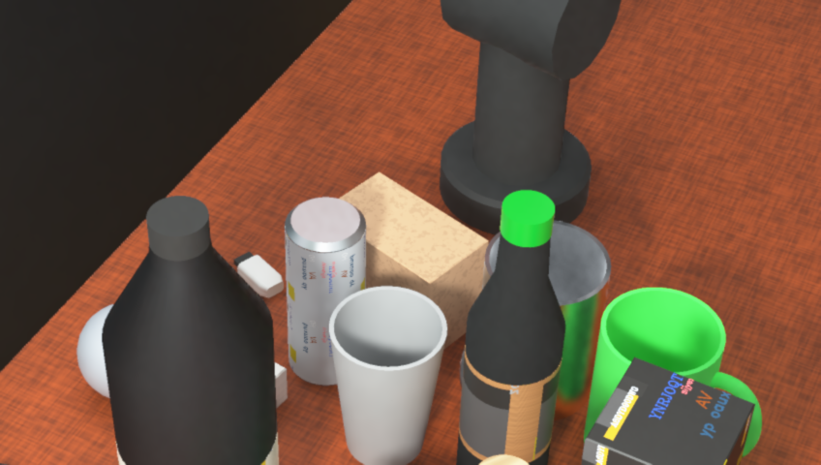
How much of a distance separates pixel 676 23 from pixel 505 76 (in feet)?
1.147

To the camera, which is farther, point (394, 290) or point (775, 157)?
point (775, 157)

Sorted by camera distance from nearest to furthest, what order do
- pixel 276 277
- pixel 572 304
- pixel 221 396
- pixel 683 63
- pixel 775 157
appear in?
1. pixel 221 396
2. pixel 572 304
3. pixel 276 277
4. pixel 775 157
5. pixel 683 63

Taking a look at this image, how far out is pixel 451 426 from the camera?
1.090 m

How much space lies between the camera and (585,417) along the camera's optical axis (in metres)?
1.100

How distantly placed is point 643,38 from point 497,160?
29.0 cm

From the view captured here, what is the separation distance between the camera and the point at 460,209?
123.6 centimetres

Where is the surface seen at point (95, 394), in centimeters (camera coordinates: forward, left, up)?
(110.2, 21.7, -11.2)

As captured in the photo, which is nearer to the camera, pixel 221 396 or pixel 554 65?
pixel 221 396

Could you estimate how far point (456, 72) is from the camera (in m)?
1.392

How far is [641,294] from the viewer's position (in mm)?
1040

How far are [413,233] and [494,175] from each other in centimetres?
13.5

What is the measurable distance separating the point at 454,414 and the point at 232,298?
33.5 cm

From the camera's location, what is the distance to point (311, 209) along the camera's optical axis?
1.049 meters

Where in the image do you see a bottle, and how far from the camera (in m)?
(190, 353), 0.789 m

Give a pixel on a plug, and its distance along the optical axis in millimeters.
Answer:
(258, 274), 1177 millimeters

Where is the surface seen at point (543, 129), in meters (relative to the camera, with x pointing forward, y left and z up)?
(1.195, -0.099, 0.077)

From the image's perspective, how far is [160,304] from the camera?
78.4 cm

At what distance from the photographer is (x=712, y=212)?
49.75 inches
